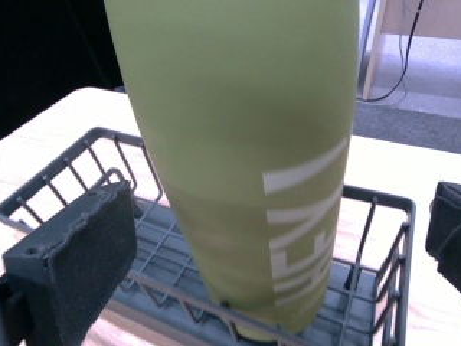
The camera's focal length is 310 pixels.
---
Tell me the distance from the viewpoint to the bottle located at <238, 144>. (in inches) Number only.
2.9
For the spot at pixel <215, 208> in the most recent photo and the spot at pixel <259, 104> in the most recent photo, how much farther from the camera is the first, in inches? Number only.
0.9
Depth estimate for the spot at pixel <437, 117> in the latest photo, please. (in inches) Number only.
54.3
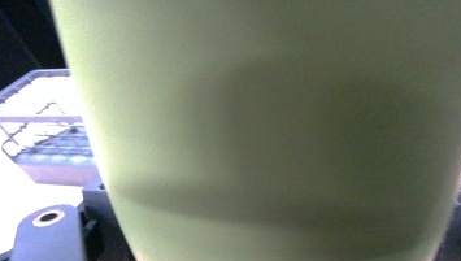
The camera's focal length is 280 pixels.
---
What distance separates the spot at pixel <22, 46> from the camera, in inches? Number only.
40.4
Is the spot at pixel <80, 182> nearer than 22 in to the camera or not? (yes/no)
yes
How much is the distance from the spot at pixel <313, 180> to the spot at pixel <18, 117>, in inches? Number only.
12.4
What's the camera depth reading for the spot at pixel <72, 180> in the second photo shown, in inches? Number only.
12.9
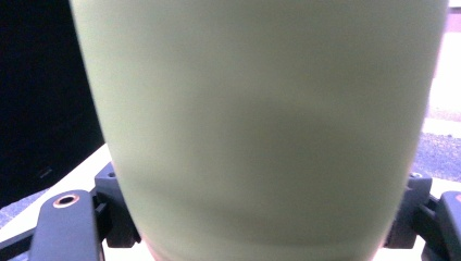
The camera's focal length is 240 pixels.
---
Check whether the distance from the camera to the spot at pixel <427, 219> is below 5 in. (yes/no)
yes
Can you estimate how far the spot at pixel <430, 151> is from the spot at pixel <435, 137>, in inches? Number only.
6.0
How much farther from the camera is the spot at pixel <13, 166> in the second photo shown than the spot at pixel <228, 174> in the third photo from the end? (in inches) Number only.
12.2
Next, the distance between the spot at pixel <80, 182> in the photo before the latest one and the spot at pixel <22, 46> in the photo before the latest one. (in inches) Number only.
38.0
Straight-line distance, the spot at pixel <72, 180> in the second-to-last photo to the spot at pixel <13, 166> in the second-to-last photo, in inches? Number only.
5.0
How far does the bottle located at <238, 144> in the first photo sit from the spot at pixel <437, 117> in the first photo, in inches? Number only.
64.6
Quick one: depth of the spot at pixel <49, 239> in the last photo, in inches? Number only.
2.1
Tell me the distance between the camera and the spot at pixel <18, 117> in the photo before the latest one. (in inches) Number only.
10.9
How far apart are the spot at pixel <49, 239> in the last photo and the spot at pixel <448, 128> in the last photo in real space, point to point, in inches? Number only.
76.6
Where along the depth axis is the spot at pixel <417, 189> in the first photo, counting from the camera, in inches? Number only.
11.3
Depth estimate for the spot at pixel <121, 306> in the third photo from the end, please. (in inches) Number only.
8.4
